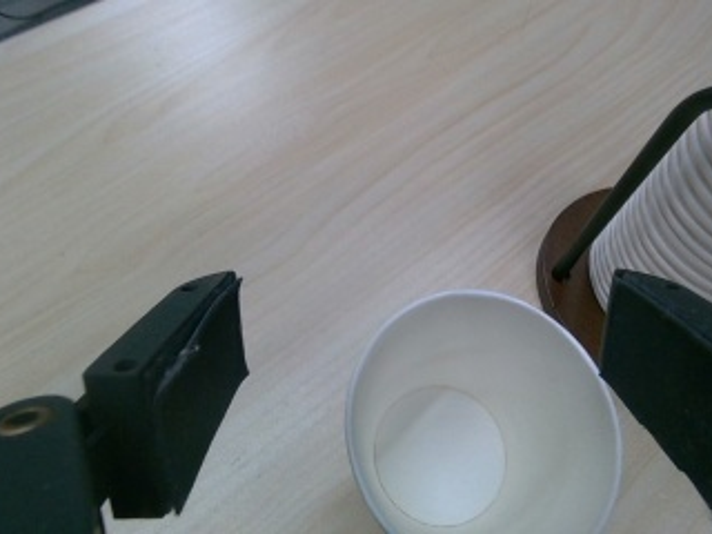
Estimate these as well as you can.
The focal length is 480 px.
Weighing the surface at (x=281, y=419) against the surface at (x=225, y=359) for camera distance, the nearer is the surface at (x=225, y=359).
As the crow flies, the surface at (x=225, y=359) to the surface at (x=488, y=305) is 9 cm.
The straight-line distance between the surface at (x=457, y=241) and the surface at (x=503, y=83) is 12 cm.
The camera's distance to the surface at (x=457, y=241) comes out to 24 cm.
From the lens, the surface at (x=199, y=343) is about 8 cm away.
